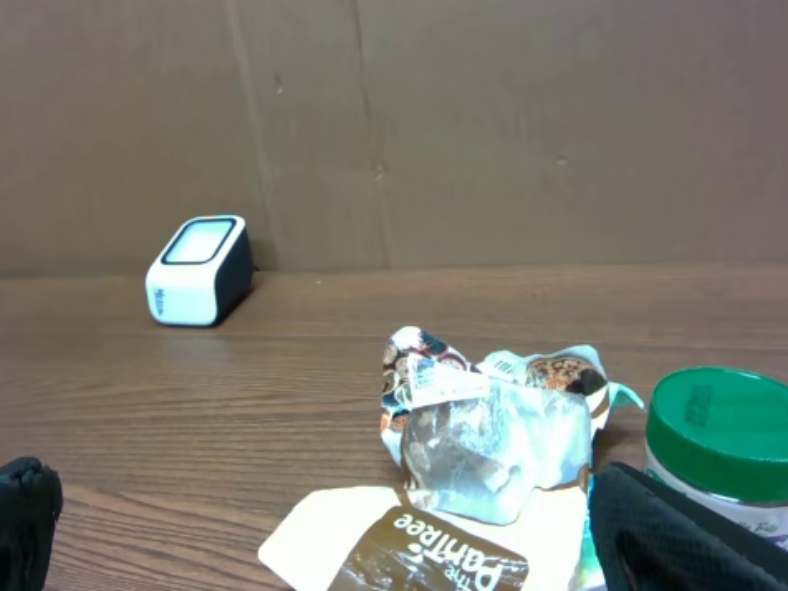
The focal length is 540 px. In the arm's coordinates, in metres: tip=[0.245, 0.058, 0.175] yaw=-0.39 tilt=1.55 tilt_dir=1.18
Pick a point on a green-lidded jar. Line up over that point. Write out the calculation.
Green-lidded jar: pixel (739, 434)
Spot straight below the gripper: below the picture
Error right in the picture ≈ 0.157 m
Error up in the picture ≈ 0.108 m
Picture right, in the arm's axes = (cos(yaw), sin(yaw)) = (cos(-0.39), sin(-0.39)) = (0.925, -0.380)
Picture up, in the arm's axes = (-sin(yaw), cos(yaw)) = (0.380, 0.925)
Move = error right × picture right + error up × picture up = 0.157 × (0.925, -0.380) + 0.108 × (0.380, 0.925) = (0.186, 0.040) m
Target = tip + move = (0.245, 0.058) + (0.186, 0.040) = (0.431, 0.098) m
Distance to move = √(0.186² + 0.040²) = 0.190 m
Lined up to begin with (within 0.02 m)? 0.190 ≥ 0.02, so no
